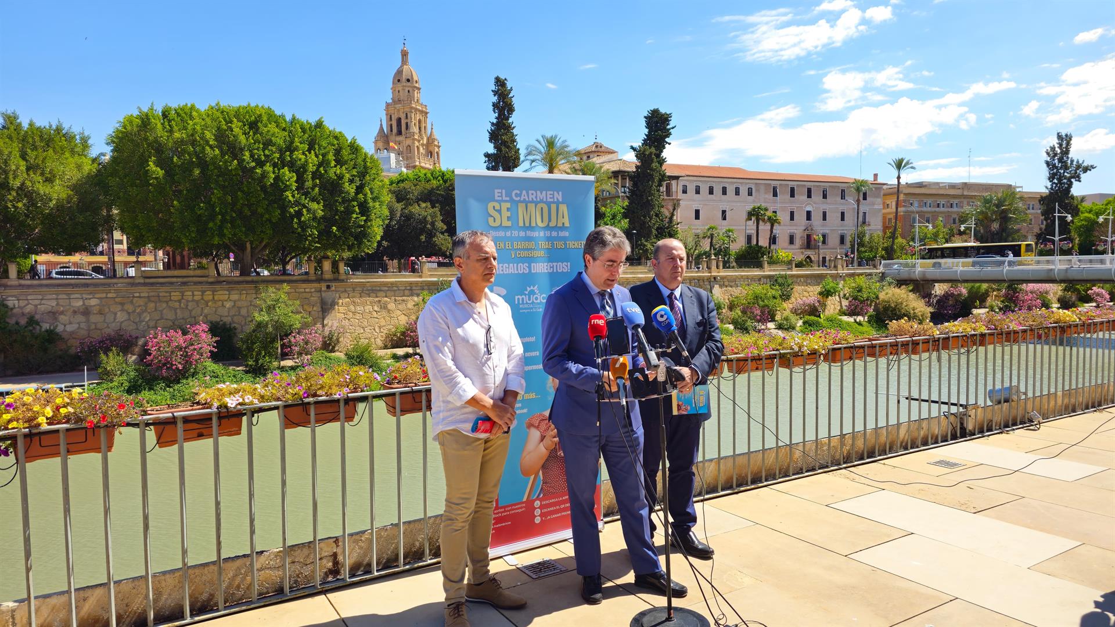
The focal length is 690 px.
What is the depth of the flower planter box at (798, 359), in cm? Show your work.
Edges: (778, 362), (822, 358)
Physical size parallel to the image plane ≈ 33.9 cm
Size in pixels = sqrt((822 - 778)^2 + (362 - 358)^2) = 44 px
Distance from the camera = focal length * physical size / size in pixels = 690 * 33.9 / 44 = 531.6 cm
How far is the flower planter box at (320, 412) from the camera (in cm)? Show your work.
Edges: (284, 418), (356, 409)
Physical size parallel to the image plane ≈ 36.3 cm
Size in pixels = sqrt((356 - 284)^2 + (418 - 409)^2) = 73 px
Distance from the camera = focal length * physical size / size in pixels = 690 * 36.3 / 73 = 343.1 cm
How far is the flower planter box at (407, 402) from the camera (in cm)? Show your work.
Edges: (383, 399), (430, 399)
Physical size parallel to the image plane ≈ 25.4 cm
Size in pixels = 430 - 383 = 47 px
Distance from the camera = focal length * physical size / size in pixels = 690 * 25.4 / 47 = 372.9 cm
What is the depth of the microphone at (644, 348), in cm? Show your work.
Edges: (627, 301), (654, 369)
Physical size parallel to the image plane ≈ 30.5 cm
Size in pixels = sqrt((654 - 627)^2 + (369 - 301)^2) = 73 px
Distance from the camera = focal length * physical size / size in pixels = 690 * 30.5 / 73 = 288.3 cm
